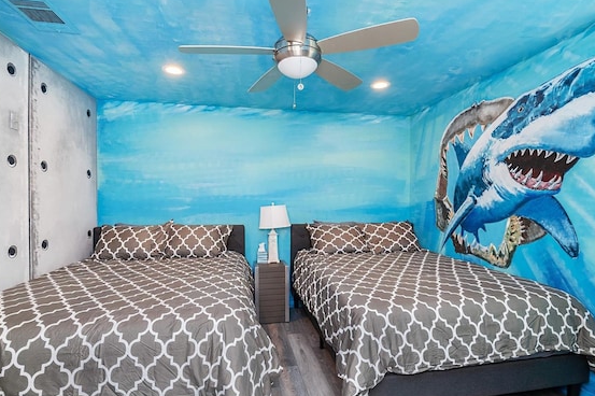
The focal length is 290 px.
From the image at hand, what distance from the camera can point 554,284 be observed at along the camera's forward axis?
2057 millimetres

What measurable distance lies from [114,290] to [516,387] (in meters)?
2.47

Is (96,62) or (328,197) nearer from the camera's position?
(96,62)

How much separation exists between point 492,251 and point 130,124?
384 centimetres

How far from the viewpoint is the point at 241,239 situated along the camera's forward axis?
3.33 metres

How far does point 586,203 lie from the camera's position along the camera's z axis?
1.91 meters

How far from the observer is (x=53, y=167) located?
2486 millimetres

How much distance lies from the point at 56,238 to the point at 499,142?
3.88 m

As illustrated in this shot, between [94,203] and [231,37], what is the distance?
2.40m

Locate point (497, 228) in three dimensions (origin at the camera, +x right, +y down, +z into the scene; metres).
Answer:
(1.71, 0.27, 2.53)

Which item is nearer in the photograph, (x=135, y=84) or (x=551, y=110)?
(x=551, y=110)

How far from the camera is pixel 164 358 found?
1.31 m

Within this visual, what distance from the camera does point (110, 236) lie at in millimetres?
2841

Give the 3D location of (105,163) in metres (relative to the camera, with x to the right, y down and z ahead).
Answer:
(-2.11, -0.38, 3.23)

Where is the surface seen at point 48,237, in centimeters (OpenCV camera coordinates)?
(-206, 33, 241)

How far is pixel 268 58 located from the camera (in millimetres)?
2293

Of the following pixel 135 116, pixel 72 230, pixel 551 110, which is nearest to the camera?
pixel 551 110

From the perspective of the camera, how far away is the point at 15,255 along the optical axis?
6.77 ft

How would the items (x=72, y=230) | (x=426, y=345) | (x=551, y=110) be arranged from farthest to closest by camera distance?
(x=72, y=230) > (x=551, y=110) > (x=426, y=345)

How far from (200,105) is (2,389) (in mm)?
2885

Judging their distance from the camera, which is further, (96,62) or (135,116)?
(135,116)

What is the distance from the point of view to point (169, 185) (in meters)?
3.35

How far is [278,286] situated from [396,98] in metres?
2.37
